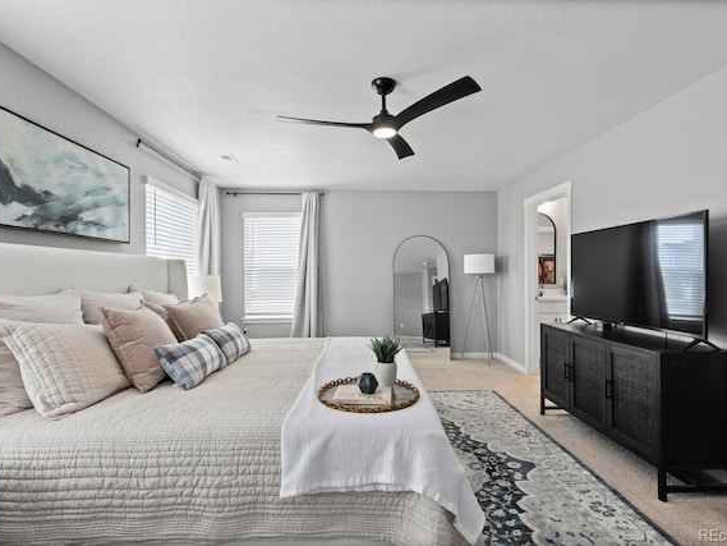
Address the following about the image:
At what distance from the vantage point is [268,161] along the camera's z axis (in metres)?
4.06

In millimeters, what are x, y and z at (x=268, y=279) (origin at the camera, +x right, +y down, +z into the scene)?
(-1374, 94, 5390)

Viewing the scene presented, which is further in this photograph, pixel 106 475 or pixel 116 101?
pixel 116 101

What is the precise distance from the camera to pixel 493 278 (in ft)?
18.1

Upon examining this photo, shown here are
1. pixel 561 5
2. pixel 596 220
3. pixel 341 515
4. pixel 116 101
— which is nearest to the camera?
pixel 341 515

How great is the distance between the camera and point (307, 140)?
3388mm

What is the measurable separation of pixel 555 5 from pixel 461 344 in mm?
4525

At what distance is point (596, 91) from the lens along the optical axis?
2.45m

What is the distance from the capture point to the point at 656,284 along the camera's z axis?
240 centimetres

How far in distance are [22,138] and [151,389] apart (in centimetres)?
161

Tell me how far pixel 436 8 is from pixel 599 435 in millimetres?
3192

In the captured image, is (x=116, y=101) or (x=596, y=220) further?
(x=596, y=220)

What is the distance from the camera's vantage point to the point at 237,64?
219 cm

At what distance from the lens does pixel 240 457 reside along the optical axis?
1.42 meters

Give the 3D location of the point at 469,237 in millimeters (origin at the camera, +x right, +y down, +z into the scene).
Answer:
(1609, -540, 5510)

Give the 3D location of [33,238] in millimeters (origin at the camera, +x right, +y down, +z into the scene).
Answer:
(-1971, -206, 2245)

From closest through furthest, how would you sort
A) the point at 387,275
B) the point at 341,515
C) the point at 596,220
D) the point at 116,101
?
the point at 341,515 < the point at 116,101 < the point at 596,220 < the point at 387,275

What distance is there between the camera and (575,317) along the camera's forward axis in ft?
10.9

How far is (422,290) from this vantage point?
5.39 metres

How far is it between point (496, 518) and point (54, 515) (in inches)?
77.2

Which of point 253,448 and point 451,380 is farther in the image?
point 451,380

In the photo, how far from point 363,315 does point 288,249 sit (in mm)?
1456

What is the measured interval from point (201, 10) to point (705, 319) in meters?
3.15
